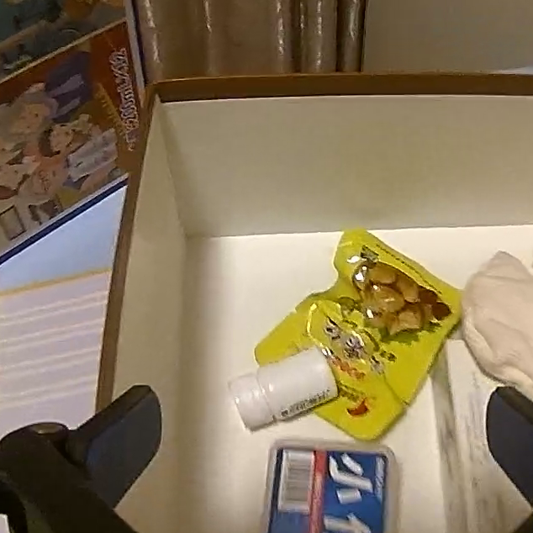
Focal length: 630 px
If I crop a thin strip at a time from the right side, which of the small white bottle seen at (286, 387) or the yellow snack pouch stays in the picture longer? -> the small white bottle
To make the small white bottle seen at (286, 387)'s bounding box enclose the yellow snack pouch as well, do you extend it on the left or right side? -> right
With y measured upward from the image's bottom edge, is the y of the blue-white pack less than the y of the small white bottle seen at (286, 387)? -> yes
